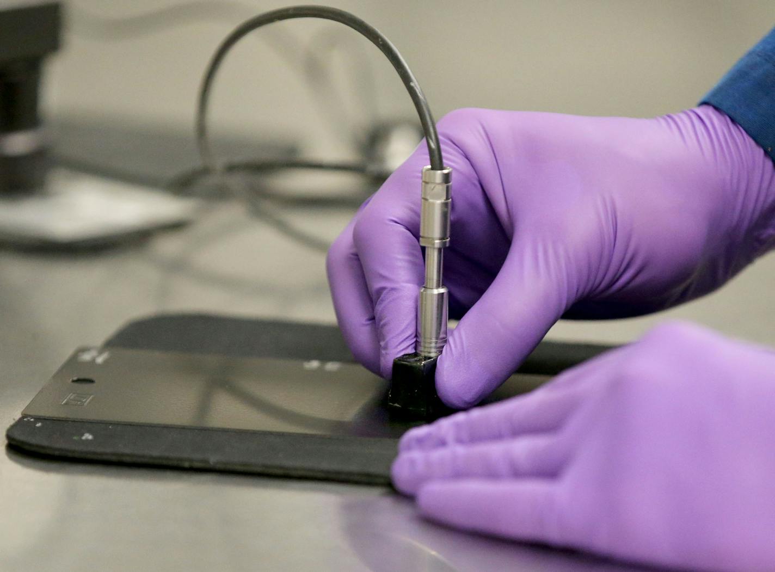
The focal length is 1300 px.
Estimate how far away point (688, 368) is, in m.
0.355
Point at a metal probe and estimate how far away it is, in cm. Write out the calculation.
Pixel: (429, 306)
Endpoints: (415, 418), (441, 169)
Apparent size = √((441 - 415)² + (418 - 169)²) = 250 px
Physical size ≈ 8.1 cm
Depth = focal length · physical size / apparent size = 1300 · 8.1 / 250 = 42.1 cm
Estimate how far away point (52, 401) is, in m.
0.433
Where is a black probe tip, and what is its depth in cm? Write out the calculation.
Pixel: (415, 389)
Endpoints: (407, 354), (422, 420)
Apparent size = √((422 - 407)² + (420 - 354)²) = 68 px
Physical size ≈ 2.2 cm
Depth = focal length · physical size / apparent size = 1300 · 2.2 / 68 = 42.1 cm
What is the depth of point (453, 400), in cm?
42.4
